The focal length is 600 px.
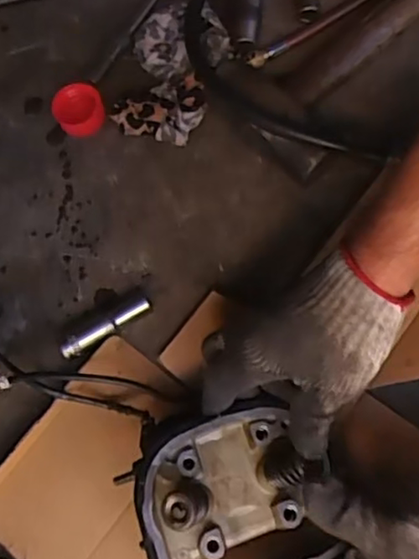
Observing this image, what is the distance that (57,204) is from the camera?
0.532 m

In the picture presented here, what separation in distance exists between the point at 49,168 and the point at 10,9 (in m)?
0.192

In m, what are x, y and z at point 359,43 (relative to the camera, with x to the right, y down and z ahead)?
(0.136, -0.214, 0.520)

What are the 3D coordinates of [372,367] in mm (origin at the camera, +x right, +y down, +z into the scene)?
(95, 49, 358)

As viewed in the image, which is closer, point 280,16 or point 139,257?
point 139,257

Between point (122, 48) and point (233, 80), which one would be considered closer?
point (233, 80)

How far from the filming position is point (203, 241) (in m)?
0.516

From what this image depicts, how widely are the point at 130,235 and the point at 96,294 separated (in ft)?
0.190

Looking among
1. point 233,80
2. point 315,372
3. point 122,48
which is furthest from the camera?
point 122,48

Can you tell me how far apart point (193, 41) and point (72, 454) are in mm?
373

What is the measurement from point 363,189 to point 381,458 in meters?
0.219

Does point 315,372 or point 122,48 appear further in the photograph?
point 122,48

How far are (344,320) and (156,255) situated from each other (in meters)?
0.209

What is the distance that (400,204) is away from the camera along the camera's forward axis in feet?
1.087

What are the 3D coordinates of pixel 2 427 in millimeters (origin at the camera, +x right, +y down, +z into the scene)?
(-159, 111, 485)

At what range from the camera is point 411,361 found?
46.1 centimetres

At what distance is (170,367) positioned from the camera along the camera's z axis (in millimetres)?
478

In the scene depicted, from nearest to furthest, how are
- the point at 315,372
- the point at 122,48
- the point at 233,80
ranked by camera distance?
the point at 315,372
the point at 233,80
the point at 122,48

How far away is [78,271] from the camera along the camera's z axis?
0.515 m

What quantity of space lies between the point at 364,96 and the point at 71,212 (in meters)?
0.283

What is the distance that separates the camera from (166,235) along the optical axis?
51.9 cm

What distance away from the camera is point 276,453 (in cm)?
42.2

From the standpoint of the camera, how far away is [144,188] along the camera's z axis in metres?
0.530
